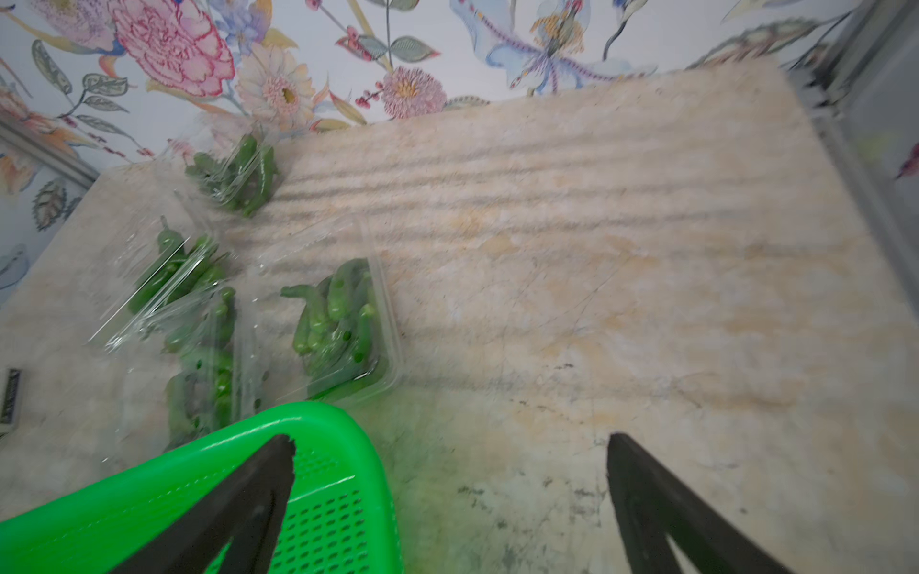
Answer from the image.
With x growing to the right, is centre_x minus the container at (237, 182)'s x greater than zero?
Answer: yes
If you swept your gaze across the photo from one side edge to the other, which edge, right or left, should you start from to reach the container at (237, 182) as early as possible?
Answer: left
